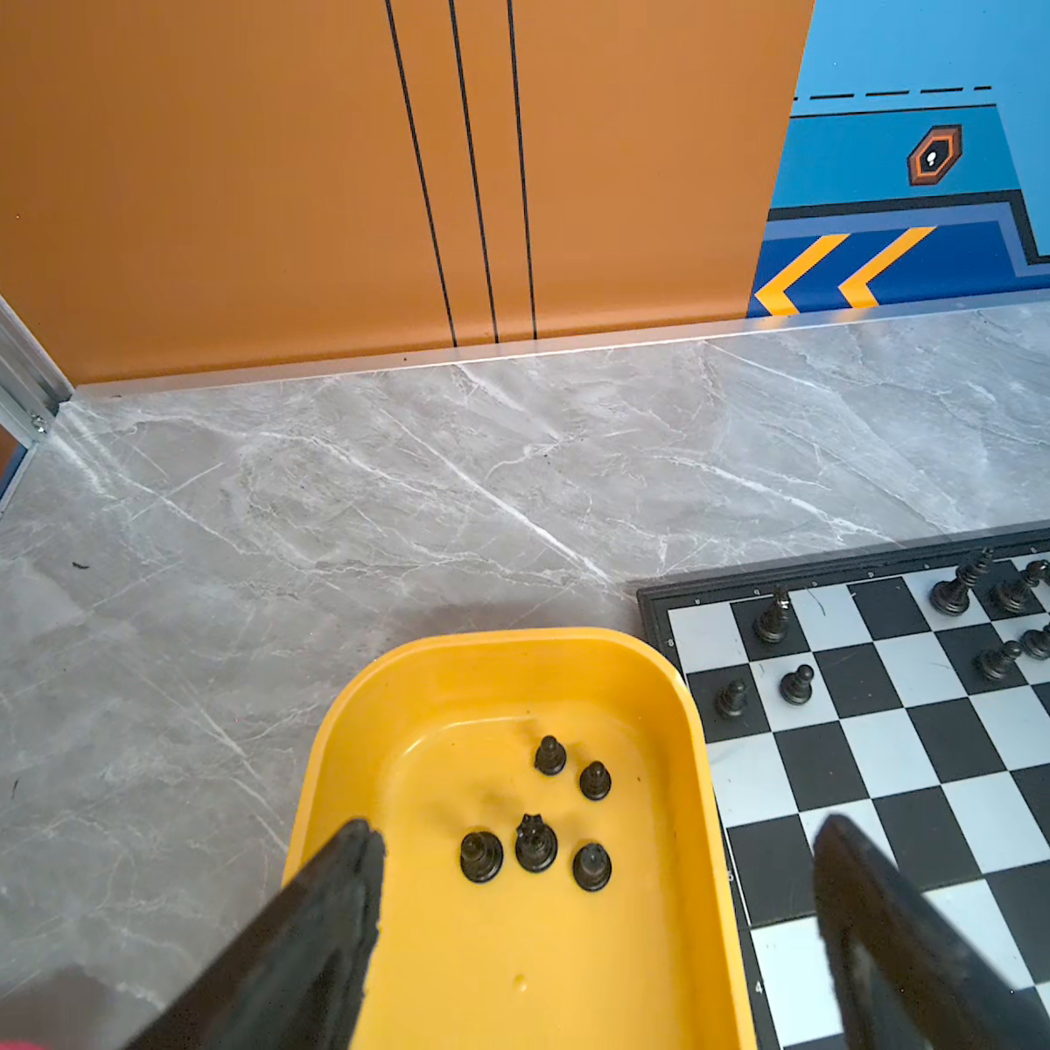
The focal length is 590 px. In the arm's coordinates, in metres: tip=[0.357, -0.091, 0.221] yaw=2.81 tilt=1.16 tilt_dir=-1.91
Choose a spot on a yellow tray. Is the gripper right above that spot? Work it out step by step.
Yellow tray: at (522, 960)
Spot straight below the gripper: (580, 974)
Gap right in the picture ≈ -0.025 m
Gap up in the picture ≈ 0.004 m
Picture right, in the arm's axes = (cos(yaw), sin(yaw)) = (cos(2.81), sin(2.81)) = (-0.946, 0.326)
Picture up, in the arm's axes = (-sin(yaw), cos(yaw)) = (-0.326, -0.946)
Move = gap right × picture right + gap up × picture up = -0.025 × (-0.946, 0.326) + 0.004 × (-0.326, -0.946) = (0.022, -0.012) m
New position = tip + move = (0.357, -0.091) + (0.022, -0.012) = (0.379, -0.103) m
Length of the move = √(0.022² + (-0.012)²) = 0.025 m
Lined up (within 0.02 m)? 0.025 ≥ 0.02, so no
